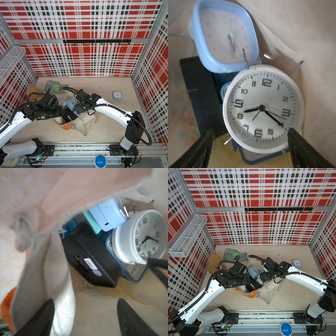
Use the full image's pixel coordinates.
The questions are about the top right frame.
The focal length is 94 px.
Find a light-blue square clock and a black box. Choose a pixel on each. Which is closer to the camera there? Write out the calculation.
Light-blue square clock: pixel (225, 36), depth ≈ 13.0 cm
Black box: pixel (202, 93), depth ≈ 16.1 cm
Depths: 13.0 < 16.1
Closer to the camera: light-blue square clock
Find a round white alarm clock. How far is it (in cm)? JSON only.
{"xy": [263, 108], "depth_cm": 12.6}
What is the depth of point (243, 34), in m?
0.14
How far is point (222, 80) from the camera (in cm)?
18.0
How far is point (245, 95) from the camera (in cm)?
12.8
